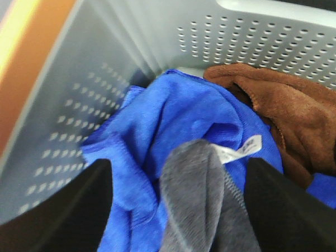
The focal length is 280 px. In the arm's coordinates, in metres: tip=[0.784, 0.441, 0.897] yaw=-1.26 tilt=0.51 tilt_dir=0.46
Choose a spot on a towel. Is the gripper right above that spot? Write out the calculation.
Towel: at (192, 193)
Where the gripper would land: (181, 170)
Gap right in the picture ≈ 0.006 m
Gap up in the picture ≈ -0.014 m
Picture right, in the arm's axes = (cos(yaw), sin(yaw)) = (cos(-1.26), sin(-1.26)) = (0.306, -0.952)
Picture up, in the arm's axes = (-sin(yaw), cos(yaw)) = (0.952, 0.306)
Move = gap right × picture right + gap up × picture up = 0.006 × (0.306, -0.952) + (-0.014) × (0.952, 0.306) = (-0.011, -0.010) m
Goal = tip + move = (0.784, 0.441) + (-0.011, -0.010) = (0.773, 0.431) m
Distance to move = √((-0.011)² + (-0.010)²) = 0.015 m
Lined up (within 0.02 m)? 0.015 < 0.02, so yes
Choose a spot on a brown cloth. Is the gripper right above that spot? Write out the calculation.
Brown cloth: at (290, 106)
Where the gripper would land: (181, 170)
Gap right in the picture ≈ 0.091 m
Gap up in the picture ≈ 0.047 m
Picture right, in the arm's axes = (cos(yaw), sin(yaw)) = (cos(-1.26), sin(-1.26)) = (0.306, -0.952)
Picture up, in the arm's axes = (-sin(yaw), cos(yaw)) = (0.952, 0.306)
Move = gap right × picture right + gap up × picture up = 0.091 × (0.306, -0.952) + 0.047 × (0.952, 0.306) = (0.073, -0.072) m
Goal = tip + move = (0.784, 0.441) + (0.073, -0.072) = (0.857, 0.369) m
Distance to move = √(0.073² + (-0.072)²) = 0.103 m
Lined up (within 0.02 m)? 0.103 ≥ 0.02, so no
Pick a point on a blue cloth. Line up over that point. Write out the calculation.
Blue cloth: at (179, 112)
Where the gripper would land: (181, 170)
Gap right in the picture ≈ -0.005 m
Gap up in the picture ≈ 0.039 m
Picture right, in the arm's axes = (cos(yaw), sin(yaw)) = (cos(-1.26), sin(-1.26)) = (0.306, -0.952)
Picture up, in the arm's axes = (-sin(yaw), cos(yaw)) = (0.952, 0.306)
Move = gap right × picture right + gap up × picture up = -0.005 × (0.306, -0.952) + 0.039 × (0.952, 0.306) = (0.036, 0.017) m
Goal = tip + move = (0.784, 0.441) + (0.036, 0.017) = (0.820, 0.458) m
Distance to move = √(0.036² + 0.017²) = 0.040 m
Lined up to begin with (within 0.02 m)? 0.040 ≥ 0.02, so no
